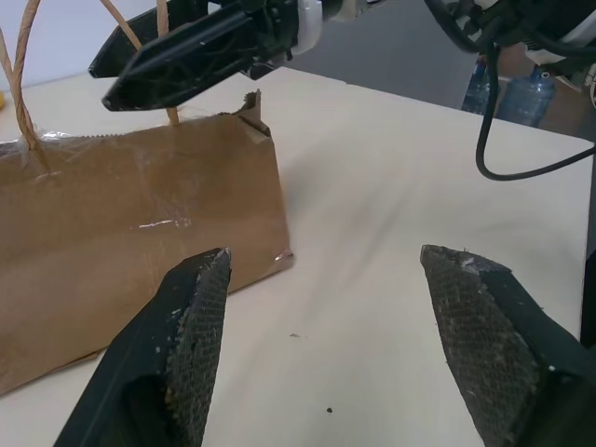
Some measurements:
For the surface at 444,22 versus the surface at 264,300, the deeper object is the surface at 264,300.
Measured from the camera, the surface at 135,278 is 223 mm away.
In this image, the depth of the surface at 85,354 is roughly 223 mm.
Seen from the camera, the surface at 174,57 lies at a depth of 141 mm.
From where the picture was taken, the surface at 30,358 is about 209 mm away.
